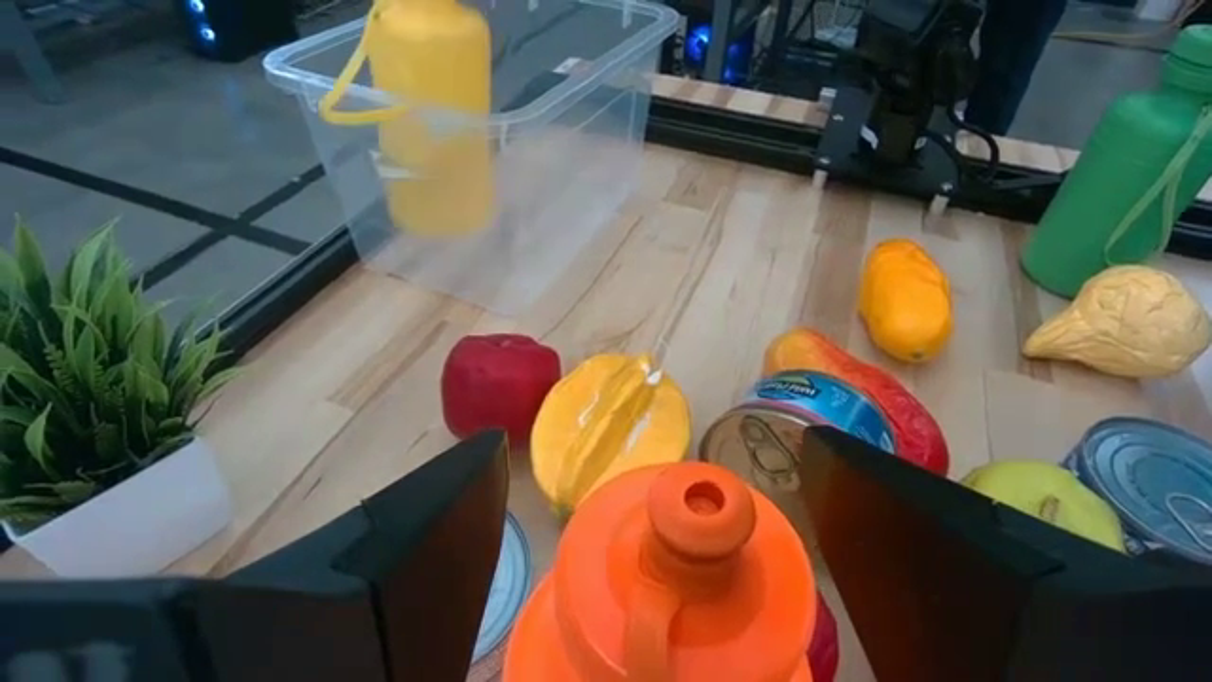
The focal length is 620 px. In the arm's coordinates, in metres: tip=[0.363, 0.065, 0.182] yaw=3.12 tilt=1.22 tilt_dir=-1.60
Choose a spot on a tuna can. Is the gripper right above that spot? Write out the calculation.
Tuna can: pixel (1139, 461)
Where the gripper would land: (662, 490)
Offset right in the image: about 0.268 m
Offset up in the image: about 0.133 m
Image right, in the arm's axes = (cos(yaw), sin(yaw)) = (cos(3.12), sin(3.12)) = (-1.000, 0.022)
Image up, in the arm's axes = (-sin(yaw), cos(yaw)) = (-0.022, -1.000)
Move = offset right * image right + offset up * image up = 0.268 * (-1.000, 0.022) + 0.133 * (-0.022, -1.000) = (-0.271, -0.127) m
New position = tip + move = (0.363, 0.065) + (-0.271, -0.127) = (0.092, -0.062) m
Distance to move = sqrt((-0.271)^2 + (-0.127)^2) = 0.299 m
Lined up (within 0.02 m)? 0.299 >= 0.02, so no
